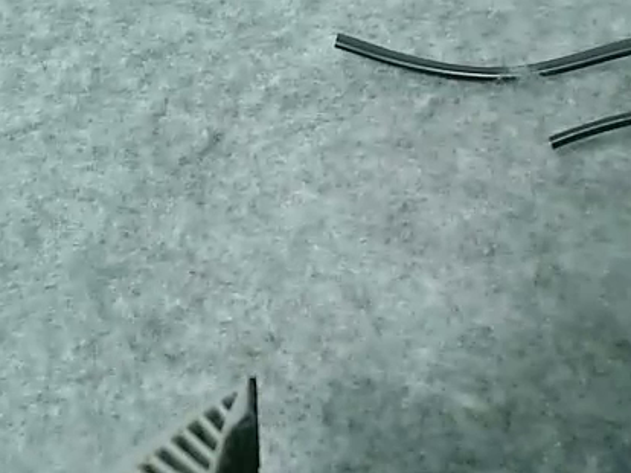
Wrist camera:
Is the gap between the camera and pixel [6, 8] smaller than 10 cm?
No
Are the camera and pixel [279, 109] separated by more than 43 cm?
No
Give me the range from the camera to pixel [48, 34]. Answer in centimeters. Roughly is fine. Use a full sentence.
From the lens, pixel [48, 34] is about 24 cm away.
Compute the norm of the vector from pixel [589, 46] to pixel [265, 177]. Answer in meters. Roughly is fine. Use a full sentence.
Between pixel [589, 46] and pixel [265, 177], the distance is 0.11 m.
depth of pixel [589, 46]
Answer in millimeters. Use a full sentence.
The estimated depth of pixel [589, 46] from the camera is 212 mm.
